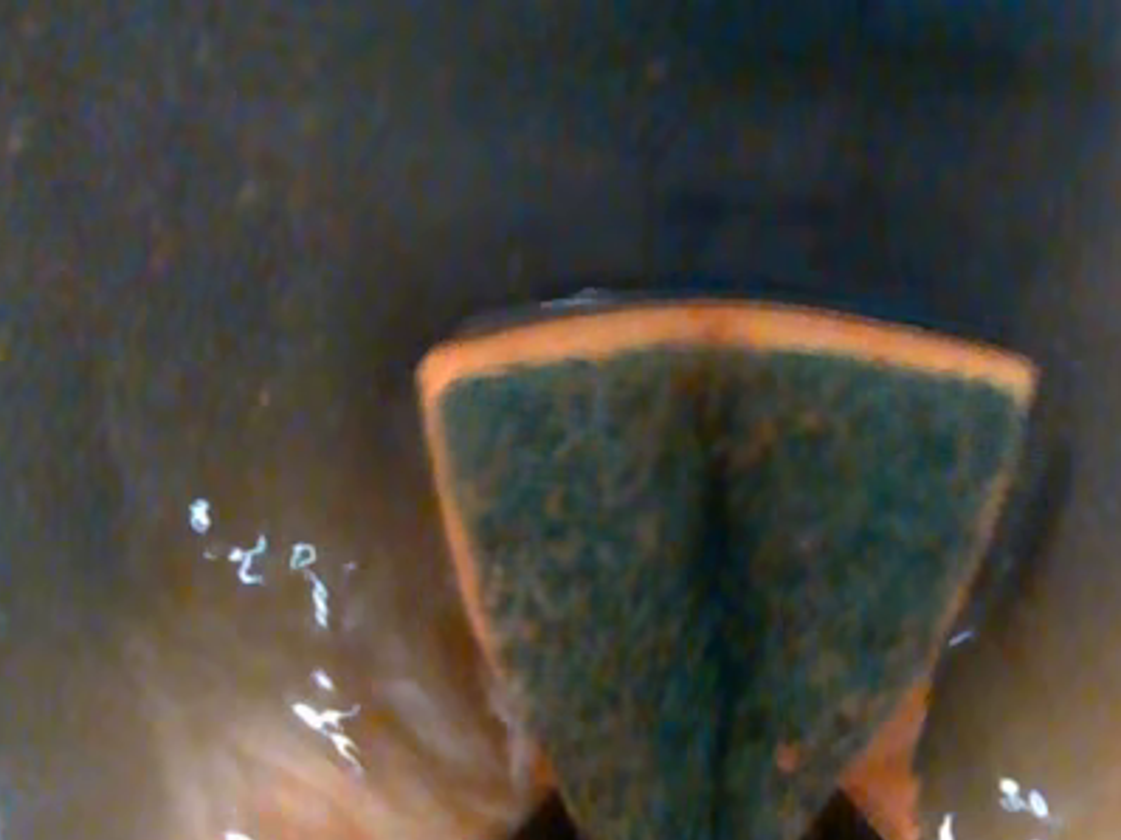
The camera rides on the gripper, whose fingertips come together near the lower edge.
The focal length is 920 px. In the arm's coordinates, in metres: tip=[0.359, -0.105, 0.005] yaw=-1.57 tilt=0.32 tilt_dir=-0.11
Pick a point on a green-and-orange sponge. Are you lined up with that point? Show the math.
Green-and-orange sponge: at (730, 567)
Where the gripper would land: (686, 832)
Offset right in the picture ≈ 0.004 m
Offset up in the picture ≈ 0.029 m
Picture right, in the arm's axes = (cos(yaw), sin(yaw)) = (cos(-1.57), sin(-1.57)) = (0.001, -1.000)
Picture up, in the arm's axes = (-sin(yaw), cos(yaw)) = (1.000, 0.001)
Move = offset right × picture right + offset up × picture up = 0.004 × (0.001, -1.000) + 0.029 × (1.000, 0.001) = (0.029, -0.004) m
New position = tip + move = (0.359, -0.105) + (0.029, -0.004) = (0.388, -0.109) m
Distance to move = √(0.029² + (-0.004)²) = 0.029 m
Lined up (within 0.02 m)? 0.029 ≥ 0.02, so no
